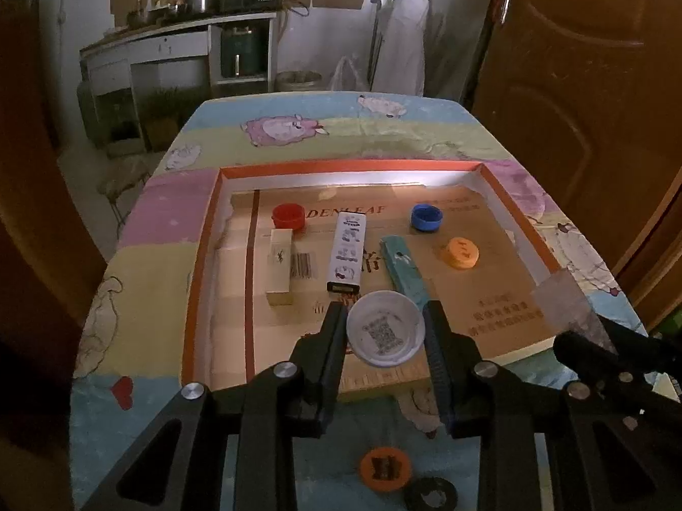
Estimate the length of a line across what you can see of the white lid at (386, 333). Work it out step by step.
Real size: about 3.0 cm
Endpoints: (377, 290), (394, 367)
Apparent size = sqrt((394 - 377)^2 + (367 - 290)^2) = 79 px
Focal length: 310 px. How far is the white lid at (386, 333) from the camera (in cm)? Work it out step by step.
Distance from the camera = focal length * real size / apparent size = 310 * 3.0 / 79 = 11.8 cm
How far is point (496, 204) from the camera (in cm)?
33.0
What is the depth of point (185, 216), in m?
0.27
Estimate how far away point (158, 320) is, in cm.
18.4
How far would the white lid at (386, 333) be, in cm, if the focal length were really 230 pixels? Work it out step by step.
Distance from the camera = focal length * real size / apparent size = 230 * 3.0 / 79 = 8.7 cm
